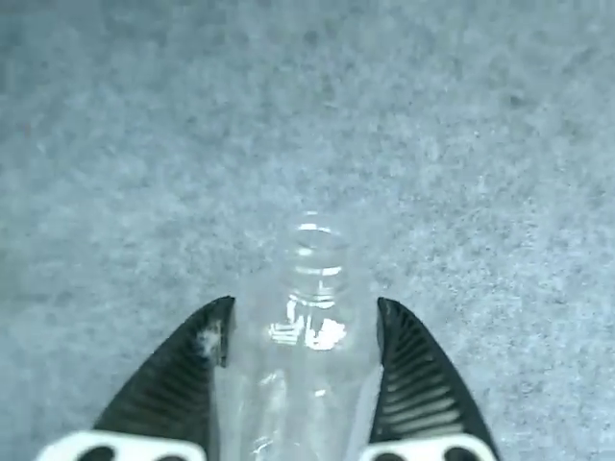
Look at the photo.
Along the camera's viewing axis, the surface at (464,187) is 18.7 centimetres out.
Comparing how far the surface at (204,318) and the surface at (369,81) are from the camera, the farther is the surface at (369,81).
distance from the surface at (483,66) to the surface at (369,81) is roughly 4.6 centimetres
